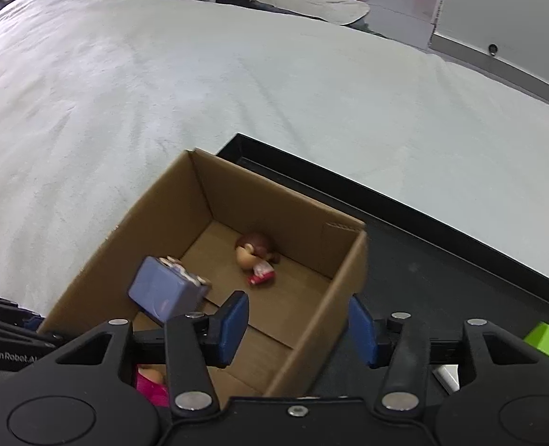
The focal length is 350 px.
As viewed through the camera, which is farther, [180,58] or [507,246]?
[180,58]

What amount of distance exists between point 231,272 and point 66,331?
0.498ft

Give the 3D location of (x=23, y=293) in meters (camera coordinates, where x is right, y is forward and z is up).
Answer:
(-0.286, 0.318, -0.080)

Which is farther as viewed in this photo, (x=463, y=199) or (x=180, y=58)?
(x=180, y=58)

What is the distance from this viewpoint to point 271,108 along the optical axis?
44.5 centimetres

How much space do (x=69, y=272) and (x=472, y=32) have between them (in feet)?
5.228

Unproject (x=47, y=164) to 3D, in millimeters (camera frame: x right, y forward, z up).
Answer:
(-320, 415, 80)

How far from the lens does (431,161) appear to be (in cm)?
38.8

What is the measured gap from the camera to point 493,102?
437 millimetres

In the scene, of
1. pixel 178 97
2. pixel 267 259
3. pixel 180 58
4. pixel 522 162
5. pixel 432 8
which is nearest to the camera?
pixel 267 259

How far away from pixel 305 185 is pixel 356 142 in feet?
0.318

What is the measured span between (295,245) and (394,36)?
4.767 ft

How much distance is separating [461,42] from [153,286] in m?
1.565

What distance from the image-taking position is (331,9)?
4.715 feet

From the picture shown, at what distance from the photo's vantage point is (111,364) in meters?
0.068

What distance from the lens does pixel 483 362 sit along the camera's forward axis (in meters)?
0.064

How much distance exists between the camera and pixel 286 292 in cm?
29.7

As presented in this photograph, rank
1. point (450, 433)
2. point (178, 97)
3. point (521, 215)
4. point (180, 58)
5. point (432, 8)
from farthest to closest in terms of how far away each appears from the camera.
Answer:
point (432, 8)
point (180, 58)
point (178, 97)
point (521, 215)
point (450, 433)

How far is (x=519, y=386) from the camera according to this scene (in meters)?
0.051

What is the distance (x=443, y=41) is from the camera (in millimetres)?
1263

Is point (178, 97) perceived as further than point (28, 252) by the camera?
Yes

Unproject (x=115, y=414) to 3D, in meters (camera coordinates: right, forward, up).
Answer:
(-0.029, 0.051, -0.034)

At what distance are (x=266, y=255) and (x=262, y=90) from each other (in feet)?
0.897
